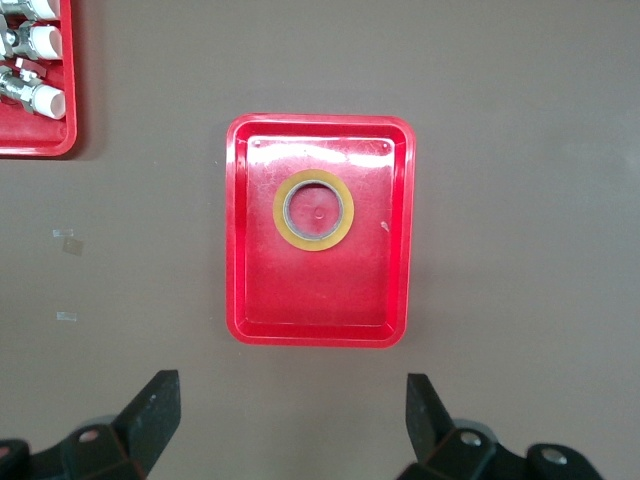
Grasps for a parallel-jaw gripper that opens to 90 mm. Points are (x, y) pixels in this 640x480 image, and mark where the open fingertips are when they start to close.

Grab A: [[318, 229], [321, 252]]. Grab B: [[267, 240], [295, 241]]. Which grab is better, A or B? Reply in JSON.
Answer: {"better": "A", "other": "finger_hits_object"}

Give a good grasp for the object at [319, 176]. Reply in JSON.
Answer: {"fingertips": [[286, 173], [303, 195]]}

